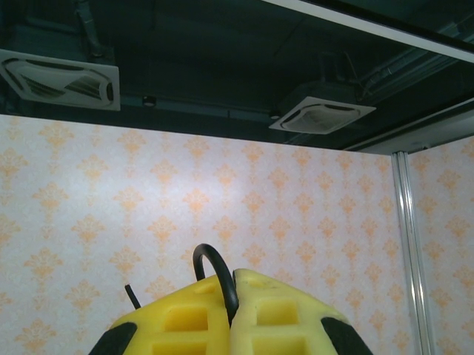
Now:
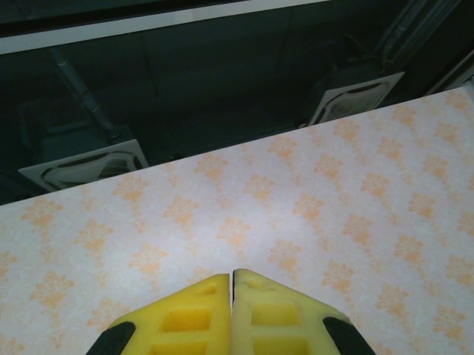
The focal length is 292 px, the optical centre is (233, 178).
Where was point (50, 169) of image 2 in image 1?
[16, 60]
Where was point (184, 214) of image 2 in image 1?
[165, 175]
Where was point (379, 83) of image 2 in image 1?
[353, 109]
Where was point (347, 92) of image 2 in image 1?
[324, 105]
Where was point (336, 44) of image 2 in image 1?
[333, 57]
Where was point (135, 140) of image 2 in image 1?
[116, 68]
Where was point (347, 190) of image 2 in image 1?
[284, 199]
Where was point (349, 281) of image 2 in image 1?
[260, 259]
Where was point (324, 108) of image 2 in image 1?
[300, 110]
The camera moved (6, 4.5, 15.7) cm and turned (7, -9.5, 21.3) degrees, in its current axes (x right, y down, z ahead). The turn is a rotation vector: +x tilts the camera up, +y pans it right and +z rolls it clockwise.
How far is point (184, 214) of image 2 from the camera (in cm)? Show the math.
In image 1: (165, 175)
Lens distortion: small
Without the rotation = (165, 175) rotated by (-7, 9.5, -21.3) degrees = (223, 226)
Disparity in x = 223 - 184 = 39 px
Pixels from centre = 223 - 233 = -10 px
Depth = (focal length * move right - pixels from centre * move ahead) / disparity = (292 * 6 - (-10) * 15.7) / 39 = (1752 - (-157)) / 39 = 1909 / 39 = 48.9 cm
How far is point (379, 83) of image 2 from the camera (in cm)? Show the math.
In image 1: (353, 109)
Lens distortion: small
Without the rotation = (353, 109) rotated by (-7, 9.5, -21.3) degrees = (379, 92)
Disparity in y = 92 - 83 = 9 px, too small to triangulate
Depth ≈ 299.2 cm
